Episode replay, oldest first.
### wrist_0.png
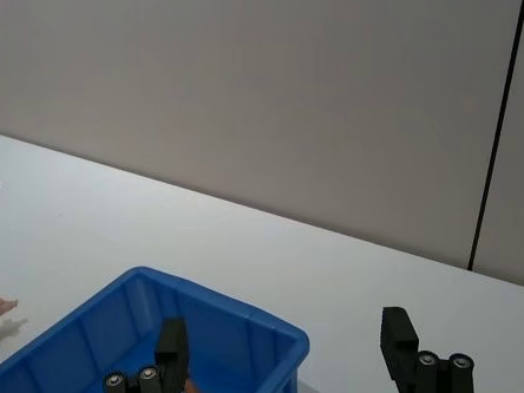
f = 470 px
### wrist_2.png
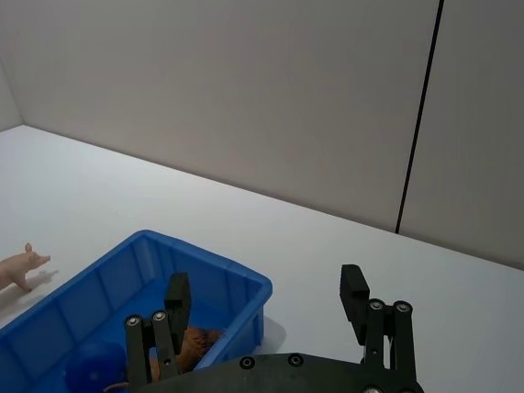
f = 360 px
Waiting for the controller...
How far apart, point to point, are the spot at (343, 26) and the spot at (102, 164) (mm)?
The distance separating the spot at (343, 26) and the spot at (102, 164) is roughly 527 mm.
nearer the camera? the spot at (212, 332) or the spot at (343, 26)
Between the spot at (212, 332) and the spot at (343, 26), the one that comes first in depth is the spot at (212, 332).
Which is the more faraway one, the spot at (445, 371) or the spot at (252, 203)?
Of the spot at (445, 371) and the spot at (252, 203), the one with the larger depth is the spot at (252, 203).
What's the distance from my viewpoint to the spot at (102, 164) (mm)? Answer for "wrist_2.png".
By my estimate, the spot at (102, 164) is 716 mm from the camera.
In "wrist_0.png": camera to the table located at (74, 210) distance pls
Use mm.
From the lens, the table located at (74, 210) is about 650 mm away.
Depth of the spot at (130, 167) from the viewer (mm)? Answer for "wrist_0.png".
Measured from the camera, the spot at (130, 167) is 743 mm away.
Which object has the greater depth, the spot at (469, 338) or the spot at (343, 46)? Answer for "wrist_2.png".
Between the spot at (343, 46) and the spot at (469, 338), the one that lies farther from the camera is the spot at (343, 46).
